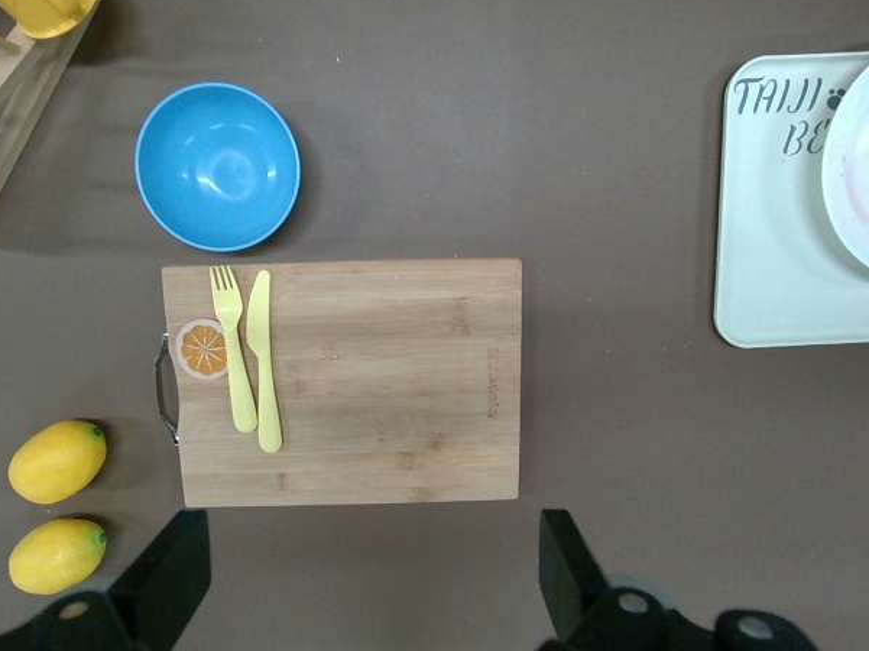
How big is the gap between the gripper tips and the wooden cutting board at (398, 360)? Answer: 37 cm.
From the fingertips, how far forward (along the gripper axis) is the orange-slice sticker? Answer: 36 cm.
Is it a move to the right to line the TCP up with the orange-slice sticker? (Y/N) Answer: N.
